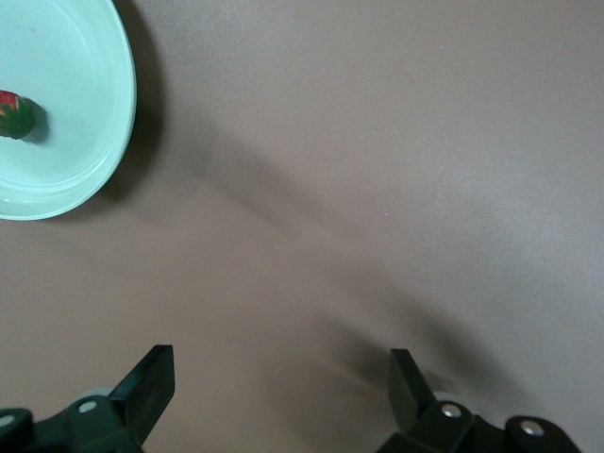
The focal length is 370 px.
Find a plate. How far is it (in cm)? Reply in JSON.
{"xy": [66, 56], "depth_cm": 25.1}
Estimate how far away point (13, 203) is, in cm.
27.2
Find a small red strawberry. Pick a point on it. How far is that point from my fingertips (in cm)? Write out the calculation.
Where the fingertips would meet: at (282, 368), depth ≈ 16.4 cm
Small red strawberry: at (17, 120), depth ≈ 24.8 cm
Forward = object depth - fingertip depth = 24.8 - 16.4 = 8.4 cm
Right of the fingertips ≈ -18.6 cm
Down from the fingertips ≈ -13.8 cm
Distance = √(forward² + right² + down²) = √(8.4² + (-18.6)² + (-13.8)²) = 24.6 cm
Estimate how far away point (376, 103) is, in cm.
25.1
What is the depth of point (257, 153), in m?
0.266
